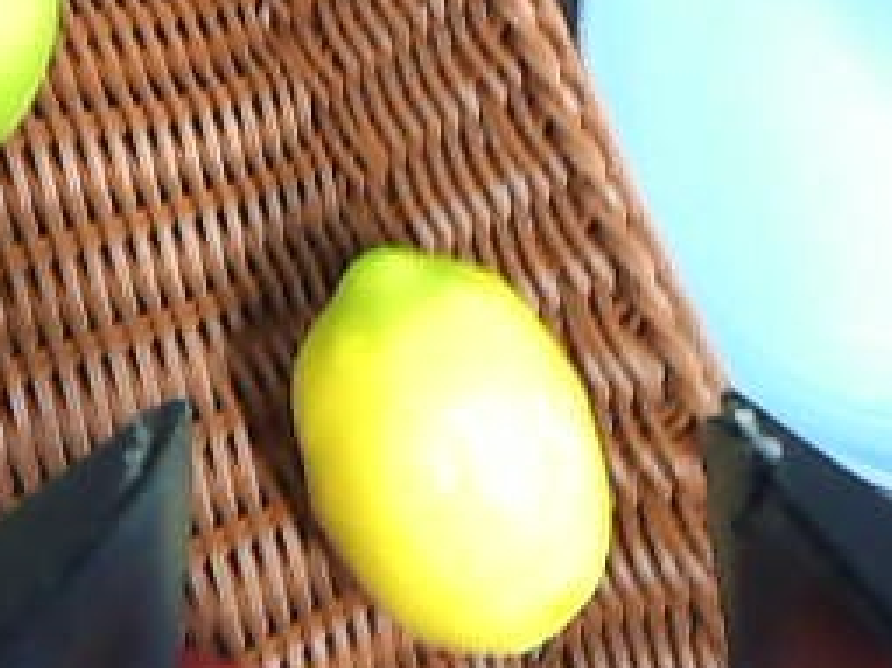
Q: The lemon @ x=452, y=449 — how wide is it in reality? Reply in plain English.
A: The lemon @ x=452, y=449 measures 5.4 centimeters across.
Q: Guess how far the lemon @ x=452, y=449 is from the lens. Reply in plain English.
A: The camera depth at the lemon @ x=452, y=449 is 27.8 centimeters.
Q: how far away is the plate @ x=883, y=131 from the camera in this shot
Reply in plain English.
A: Measured from the camera, the plate @ x=883, y=131 is 46.4 centimeters away.
